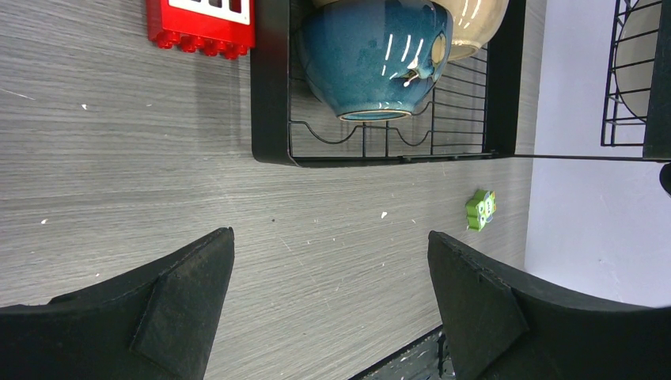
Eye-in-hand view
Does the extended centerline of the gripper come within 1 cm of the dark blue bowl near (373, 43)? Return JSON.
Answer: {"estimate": false}
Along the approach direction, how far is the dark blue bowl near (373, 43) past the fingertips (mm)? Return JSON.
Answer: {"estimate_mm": 134}
